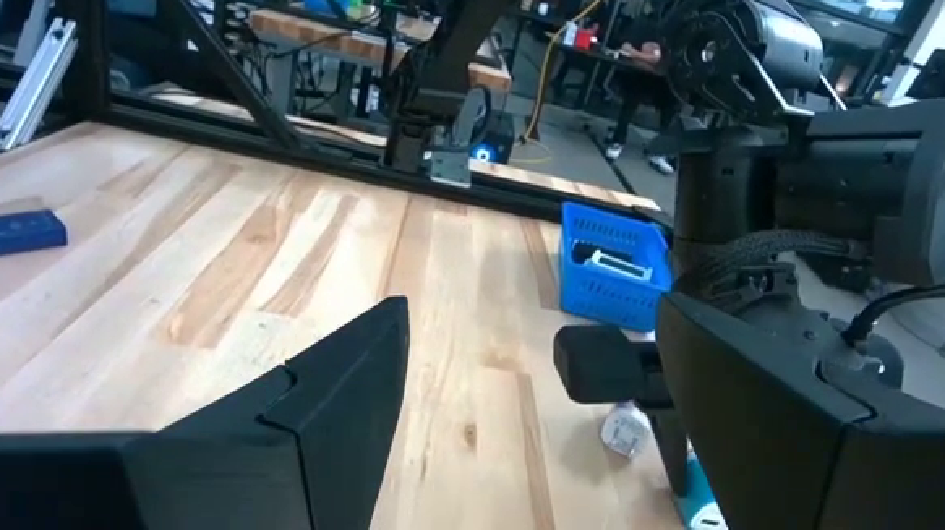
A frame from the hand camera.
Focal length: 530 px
Input: After mirroring the image left-to-right, is the blue block @ (29, 230) on the right or left side?
(A) right
(B) left
Output: A
Input: If this image were split down the middle into two tiles, which tile would hold the blue block @ (29, 230), right or left?
(A) left
(B) right
Output: A
